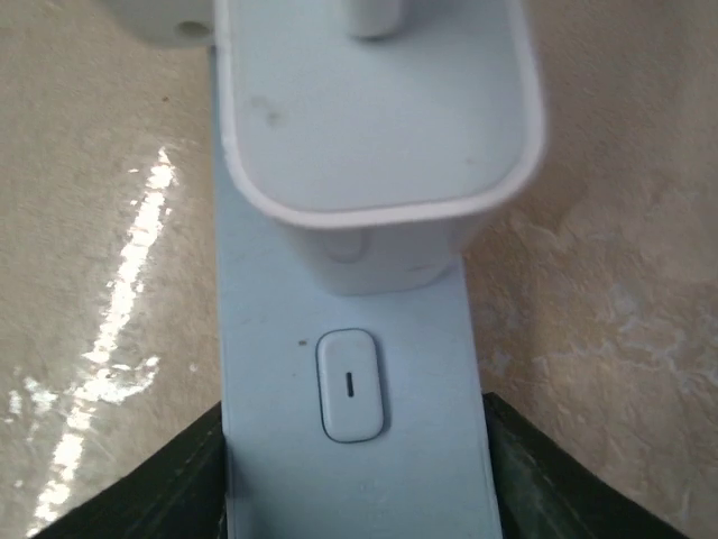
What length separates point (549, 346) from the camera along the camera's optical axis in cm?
10.0

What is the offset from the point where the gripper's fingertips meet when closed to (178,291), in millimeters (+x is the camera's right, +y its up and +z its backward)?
(-44, 27, -10)

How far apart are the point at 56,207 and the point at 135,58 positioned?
0.045m

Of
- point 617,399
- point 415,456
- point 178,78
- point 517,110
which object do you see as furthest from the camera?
point 178,78

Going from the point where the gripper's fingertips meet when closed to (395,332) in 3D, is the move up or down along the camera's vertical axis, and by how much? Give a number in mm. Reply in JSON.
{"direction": "up", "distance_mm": 22}

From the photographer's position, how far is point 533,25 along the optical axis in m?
0.117

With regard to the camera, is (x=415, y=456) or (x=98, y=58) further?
(x=98, y=58)

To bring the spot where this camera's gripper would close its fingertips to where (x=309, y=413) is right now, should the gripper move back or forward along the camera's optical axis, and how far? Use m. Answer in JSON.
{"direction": "back", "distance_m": 0.025}

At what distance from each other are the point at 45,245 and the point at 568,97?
0.138m

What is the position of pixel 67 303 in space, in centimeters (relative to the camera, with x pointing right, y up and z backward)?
(-7.1, -0.9, -10.6)

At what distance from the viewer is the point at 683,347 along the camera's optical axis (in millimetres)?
99

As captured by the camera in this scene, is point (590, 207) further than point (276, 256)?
Yes

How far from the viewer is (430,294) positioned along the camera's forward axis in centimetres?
7.4

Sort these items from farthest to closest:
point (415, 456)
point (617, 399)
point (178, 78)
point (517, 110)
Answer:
point (178, 78) > point (617, 399) > point (415, 456) > point (517, 110)

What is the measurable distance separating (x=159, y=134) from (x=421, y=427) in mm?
97

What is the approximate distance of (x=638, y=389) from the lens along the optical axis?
9.8cm

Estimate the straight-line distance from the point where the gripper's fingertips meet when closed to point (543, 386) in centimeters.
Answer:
4.1

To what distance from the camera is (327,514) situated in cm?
6.8

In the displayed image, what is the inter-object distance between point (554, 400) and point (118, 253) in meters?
0.109

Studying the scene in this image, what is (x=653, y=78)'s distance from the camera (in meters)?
0.113

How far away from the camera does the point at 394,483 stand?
0.069m

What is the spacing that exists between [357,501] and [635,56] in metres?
0.126

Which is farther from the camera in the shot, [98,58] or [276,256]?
[98,58]

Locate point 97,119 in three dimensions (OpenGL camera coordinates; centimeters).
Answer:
(-7.0, 3.9, -11.6)

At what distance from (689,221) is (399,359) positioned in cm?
8.4

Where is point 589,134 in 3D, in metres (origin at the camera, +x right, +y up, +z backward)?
(0.058, 0.034, -0.110)

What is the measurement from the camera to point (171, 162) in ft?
0.370
